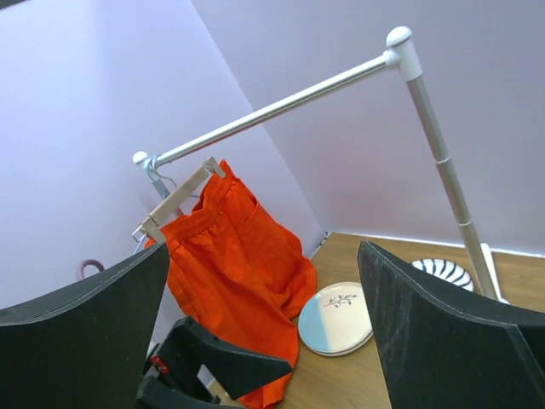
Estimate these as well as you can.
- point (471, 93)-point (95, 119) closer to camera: point (471, 93)
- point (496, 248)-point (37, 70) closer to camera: point (37, 70)
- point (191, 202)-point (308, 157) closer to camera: point (191, 202)
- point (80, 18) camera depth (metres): 0.72
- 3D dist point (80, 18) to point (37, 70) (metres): 0.15
